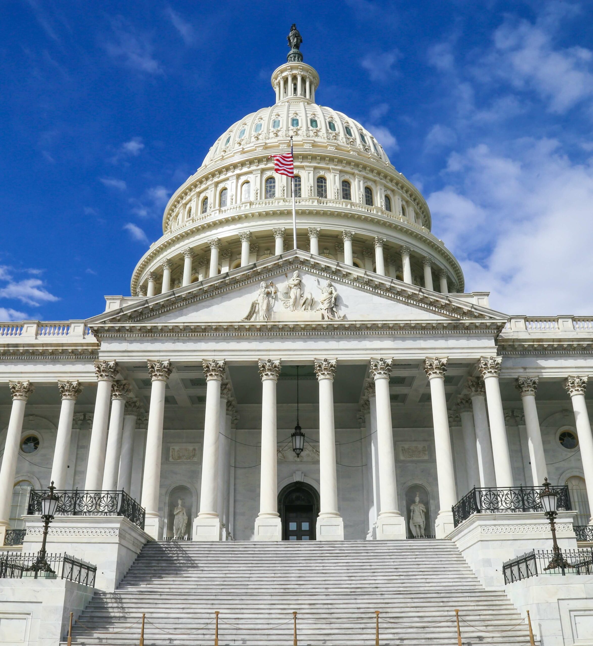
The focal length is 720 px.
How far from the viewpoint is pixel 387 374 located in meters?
34.7

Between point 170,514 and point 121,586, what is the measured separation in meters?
17.3

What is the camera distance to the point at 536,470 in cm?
3628

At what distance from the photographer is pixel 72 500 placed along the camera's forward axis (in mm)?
28547

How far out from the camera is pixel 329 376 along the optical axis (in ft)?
113

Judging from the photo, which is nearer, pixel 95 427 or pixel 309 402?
pixel 95 427

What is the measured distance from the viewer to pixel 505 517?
1041 inches

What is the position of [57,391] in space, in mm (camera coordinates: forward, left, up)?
(40969, 13655, -3898)

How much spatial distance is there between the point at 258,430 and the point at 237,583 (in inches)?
745

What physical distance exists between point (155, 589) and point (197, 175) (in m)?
46.5

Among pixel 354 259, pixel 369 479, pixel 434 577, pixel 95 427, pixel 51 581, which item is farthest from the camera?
pixel 354 259

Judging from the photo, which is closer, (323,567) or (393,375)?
(323,567)

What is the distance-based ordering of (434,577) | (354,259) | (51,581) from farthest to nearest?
1. (354,259)
2. (434,577)
3. (51,581)

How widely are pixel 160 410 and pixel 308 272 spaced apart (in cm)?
1014

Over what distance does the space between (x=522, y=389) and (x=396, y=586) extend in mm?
16789

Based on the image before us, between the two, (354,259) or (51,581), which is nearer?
(51,581)

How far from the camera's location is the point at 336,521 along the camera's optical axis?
31688 millimetres

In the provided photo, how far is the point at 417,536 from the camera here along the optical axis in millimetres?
39656

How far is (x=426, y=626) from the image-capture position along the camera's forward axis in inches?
834

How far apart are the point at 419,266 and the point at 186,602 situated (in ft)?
141

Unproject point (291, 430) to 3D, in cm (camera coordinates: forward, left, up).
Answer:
(4369, 32, -658)

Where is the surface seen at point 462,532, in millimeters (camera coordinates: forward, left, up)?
(28156, -6531, -8246)

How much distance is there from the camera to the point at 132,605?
75.3 ft
